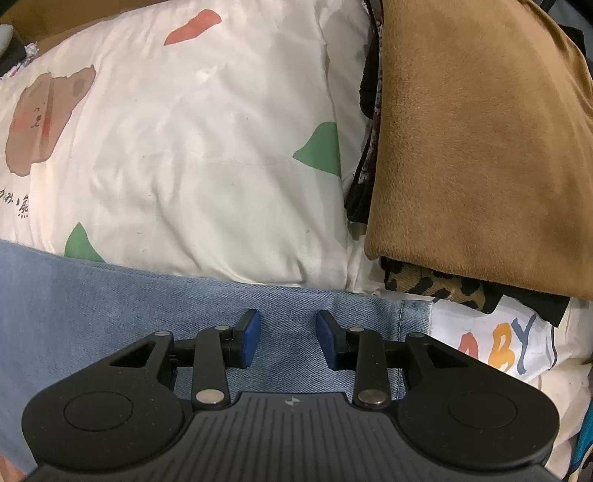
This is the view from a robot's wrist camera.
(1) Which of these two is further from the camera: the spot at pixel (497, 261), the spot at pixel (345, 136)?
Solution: The spot at pixel (345, 136) is farther.
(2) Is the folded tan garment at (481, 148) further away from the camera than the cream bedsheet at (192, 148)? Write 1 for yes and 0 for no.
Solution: 0
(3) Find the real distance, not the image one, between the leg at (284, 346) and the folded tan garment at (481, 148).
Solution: That's roughly 13.9 cm.
